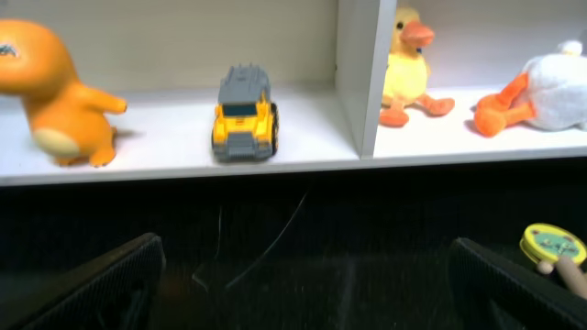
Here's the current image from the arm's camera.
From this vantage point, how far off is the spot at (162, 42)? 40.7cm.
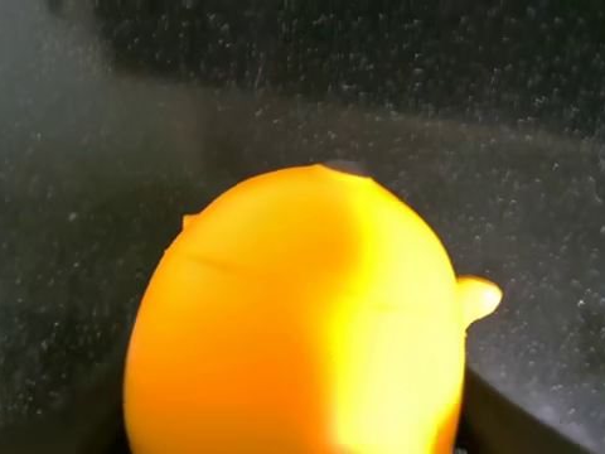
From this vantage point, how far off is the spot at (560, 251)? 18.8cm.
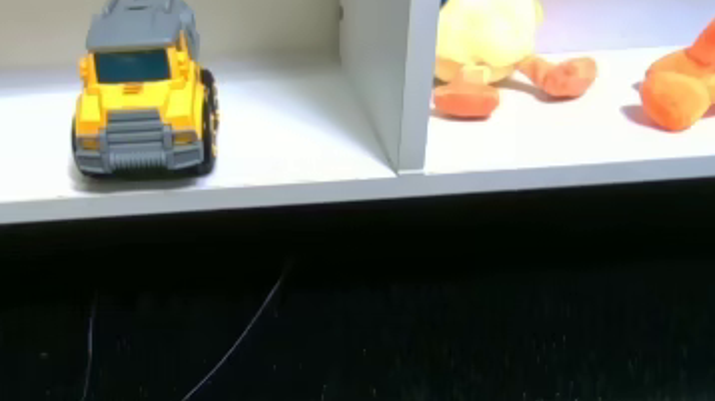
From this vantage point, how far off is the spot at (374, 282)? 38.2cm.
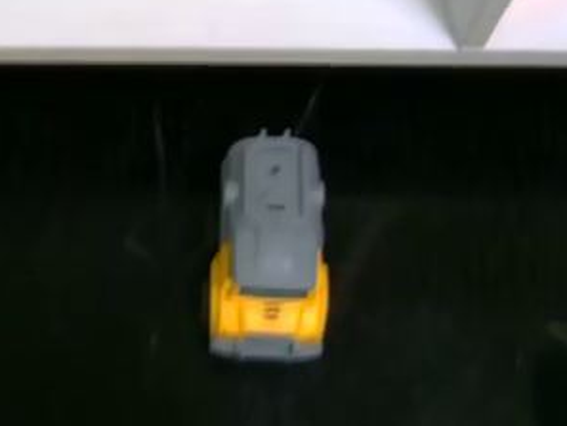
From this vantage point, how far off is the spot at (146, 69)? 40.8cm.
